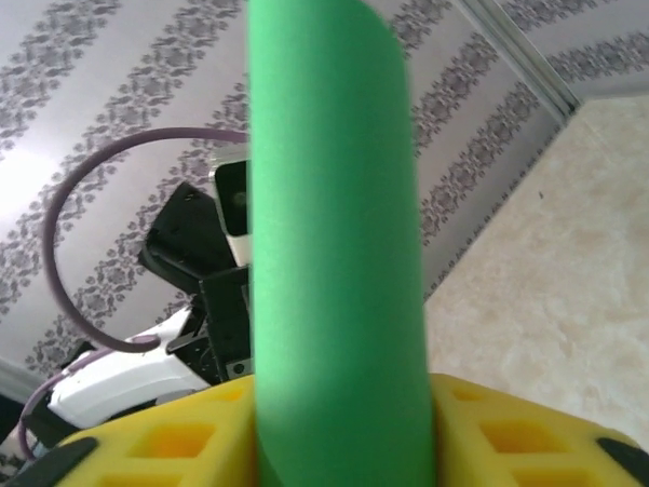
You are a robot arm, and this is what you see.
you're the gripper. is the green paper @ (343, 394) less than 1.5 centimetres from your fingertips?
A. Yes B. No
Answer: B
